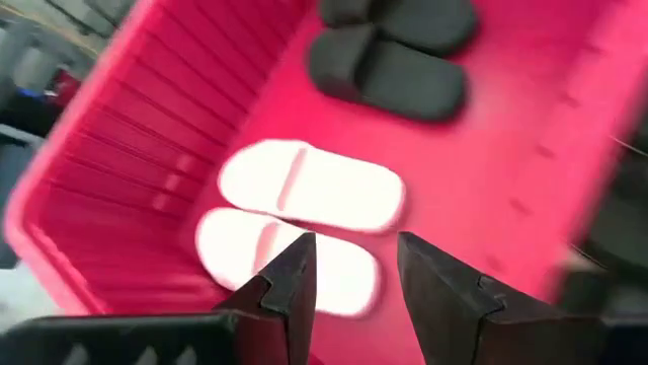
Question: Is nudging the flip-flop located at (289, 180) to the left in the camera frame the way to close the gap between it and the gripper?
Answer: no

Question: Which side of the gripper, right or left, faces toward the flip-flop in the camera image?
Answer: left

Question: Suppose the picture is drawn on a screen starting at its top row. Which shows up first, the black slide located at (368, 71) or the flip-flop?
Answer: the black slide

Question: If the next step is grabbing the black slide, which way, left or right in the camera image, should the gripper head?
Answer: right

